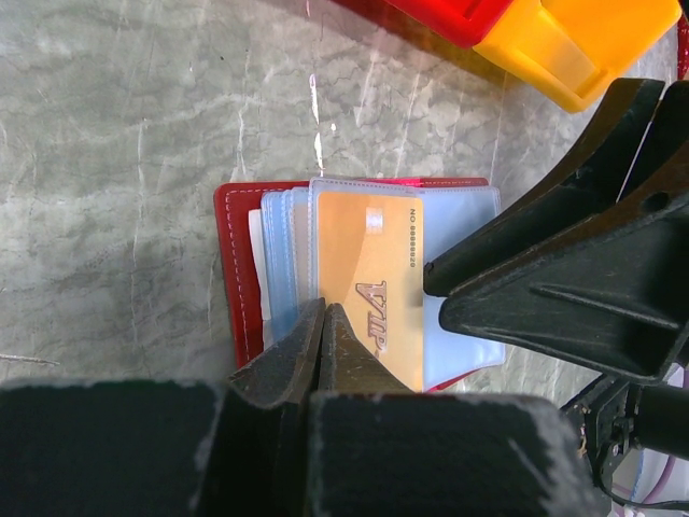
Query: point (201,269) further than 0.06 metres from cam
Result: yes
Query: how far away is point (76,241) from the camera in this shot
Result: 11.3 centimetres
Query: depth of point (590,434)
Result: 34.3 centimetres
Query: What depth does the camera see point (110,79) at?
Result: 11.8 centimetres
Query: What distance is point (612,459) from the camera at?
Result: 36.6 centimetres
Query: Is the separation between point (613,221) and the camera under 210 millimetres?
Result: yes
